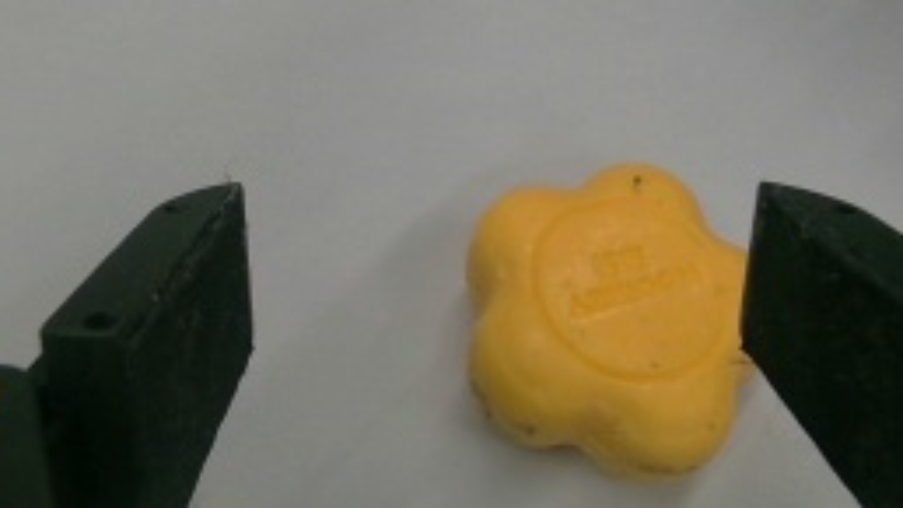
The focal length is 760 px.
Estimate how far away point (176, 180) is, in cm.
19.6
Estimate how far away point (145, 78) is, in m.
0.213
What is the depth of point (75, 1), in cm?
22.8
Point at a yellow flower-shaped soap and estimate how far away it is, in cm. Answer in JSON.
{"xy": [603, 275], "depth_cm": 14.5}
